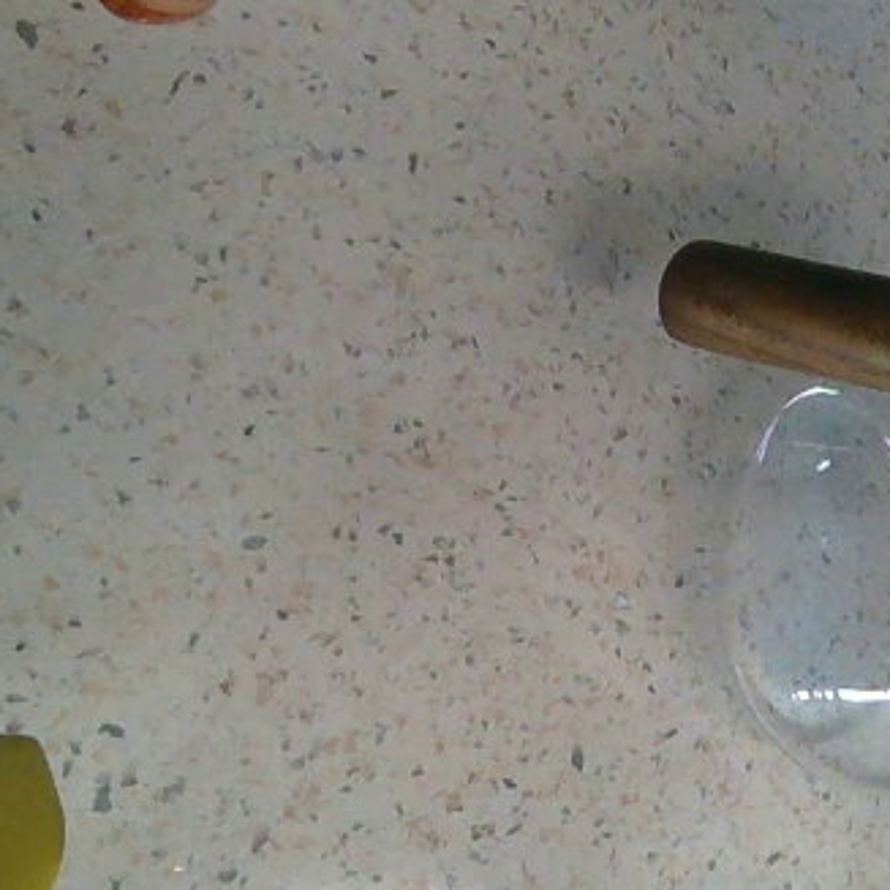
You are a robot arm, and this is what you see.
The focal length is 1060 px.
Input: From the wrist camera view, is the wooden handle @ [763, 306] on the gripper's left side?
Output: no
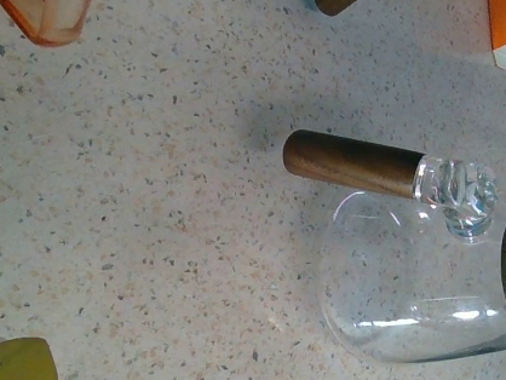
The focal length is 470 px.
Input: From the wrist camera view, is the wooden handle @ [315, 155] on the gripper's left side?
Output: no
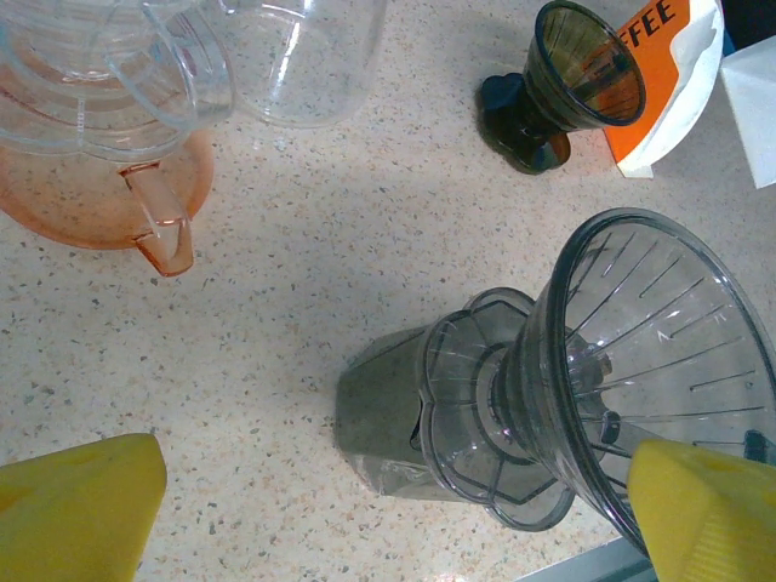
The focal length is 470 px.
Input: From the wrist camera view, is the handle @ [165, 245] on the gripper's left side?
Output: yes
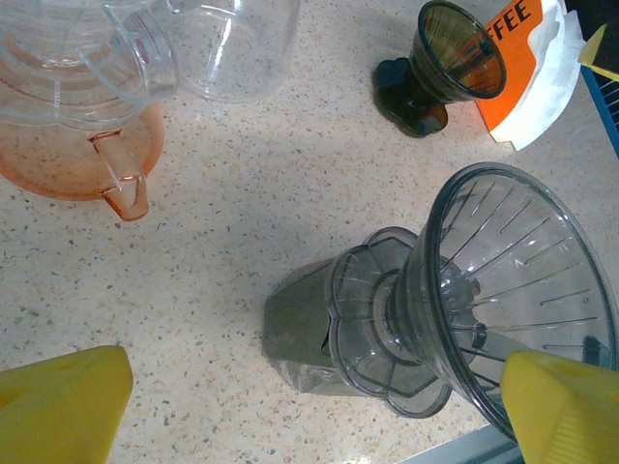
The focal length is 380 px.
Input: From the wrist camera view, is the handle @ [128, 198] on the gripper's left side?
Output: yes
